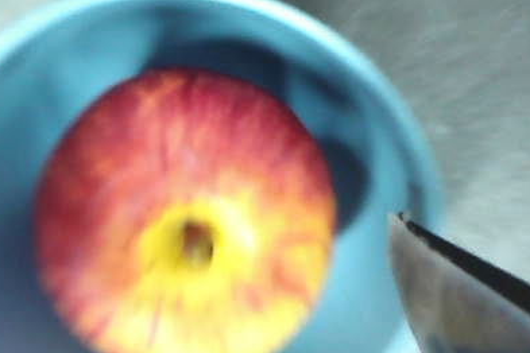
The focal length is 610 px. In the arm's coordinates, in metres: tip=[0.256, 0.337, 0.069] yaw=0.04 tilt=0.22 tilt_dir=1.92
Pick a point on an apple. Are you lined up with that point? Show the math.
Apple: pixel (186, 225)
Going straight down, the gripper lands at: (186, 232)
Offset right in the image ≈ 0.000 m
Offset up in the image ≈ 0.001 m
Image right, in the arm's axes = (cos(yaw), sin(yaw)) = (cos(0.04), sin(0.04)) = (0.999, 0.040)
Image up, in the arm's axes = (-sin(yaw), cos(yaw)) = (-0.040, 0.999)
Move = offset right × image right + offset up × image up = 0.000 × (0.999, 0.040) + 0.001 × (-0.040, 0.999) = (0.000, 0.001) m
New position = tip + move = (0.256, 0.337) + (0.000, 0.001) = (0.256, 0.338) m
Distance to move = √(0.000² + 0.001²) = 0.001 m
Lined up (within 0.02 m)? 0.001 < 0.02, so yes
